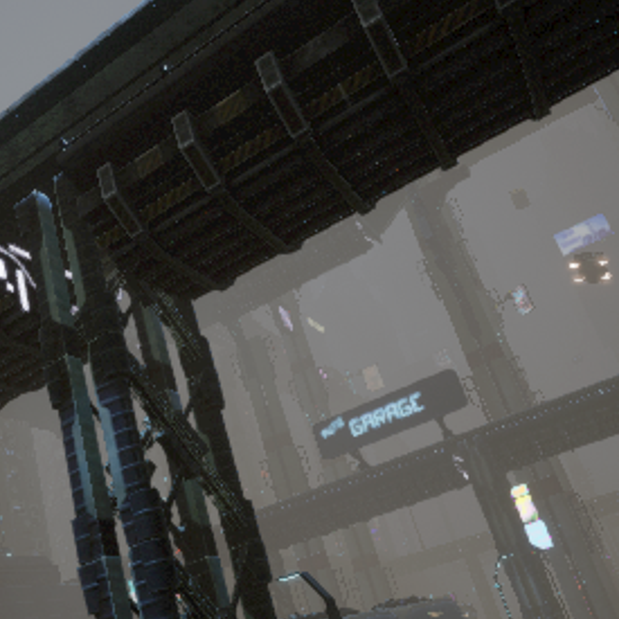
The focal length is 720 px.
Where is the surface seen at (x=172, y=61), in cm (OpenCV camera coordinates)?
(-197, -338, 1027)

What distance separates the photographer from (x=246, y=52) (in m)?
9.66

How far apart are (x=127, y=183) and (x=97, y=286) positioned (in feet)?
5.05

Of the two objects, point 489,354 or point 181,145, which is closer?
point 181,145

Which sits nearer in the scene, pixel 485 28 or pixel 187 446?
pixel 485 28

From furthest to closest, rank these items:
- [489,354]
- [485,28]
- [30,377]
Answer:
1. [489,354]
2. [30,377]
3. [485,28]

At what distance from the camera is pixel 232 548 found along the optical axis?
36.1ft

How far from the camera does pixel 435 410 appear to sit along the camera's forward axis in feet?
117

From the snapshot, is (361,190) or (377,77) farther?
(361,190)

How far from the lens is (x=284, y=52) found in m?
9.73

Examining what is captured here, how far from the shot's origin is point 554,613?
110ft

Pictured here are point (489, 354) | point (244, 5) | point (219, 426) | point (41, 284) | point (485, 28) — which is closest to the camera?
point (485, 28)

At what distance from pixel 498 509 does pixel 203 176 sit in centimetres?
3286

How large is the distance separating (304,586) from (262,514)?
10602mm

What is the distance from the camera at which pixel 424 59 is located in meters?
9.26

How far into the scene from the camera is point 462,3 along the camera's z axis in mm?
9007

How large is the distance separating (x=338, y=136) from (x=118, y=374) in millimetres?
4306

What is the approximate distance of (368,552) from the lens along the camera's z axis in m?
57.7

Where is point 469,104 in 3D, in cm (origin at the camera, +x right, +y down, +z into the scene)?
(196, -256, 1002)

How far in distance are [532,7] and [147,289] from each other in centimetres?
649

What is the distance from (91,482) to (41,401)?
151 feet

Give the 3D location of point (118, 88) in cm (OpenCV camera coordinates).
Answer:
(-277, -308, 1034)

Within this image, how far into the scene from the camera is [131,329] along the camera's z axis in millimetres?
54788
